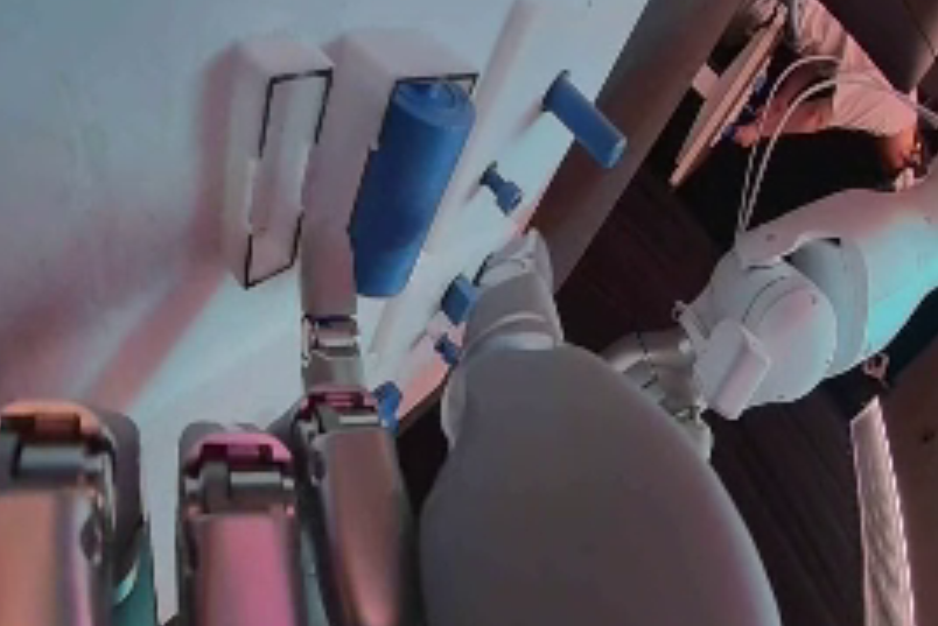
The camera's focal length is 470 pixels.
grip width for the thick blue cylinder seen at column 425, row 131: 2.3cm
